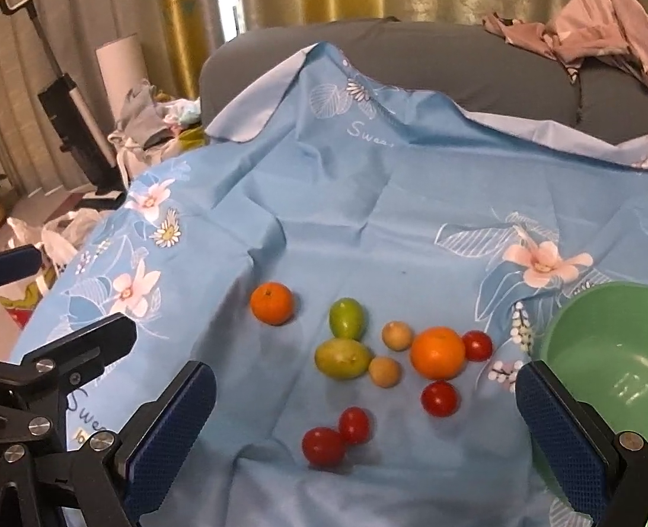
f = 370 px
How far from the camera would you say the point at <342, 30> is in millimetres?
608
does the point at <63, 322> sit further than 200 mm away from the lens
Yes.
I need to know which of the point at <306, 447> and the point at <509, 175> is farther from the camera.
point at <509, 175>
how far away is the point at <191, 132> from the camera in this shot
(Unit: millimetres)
769
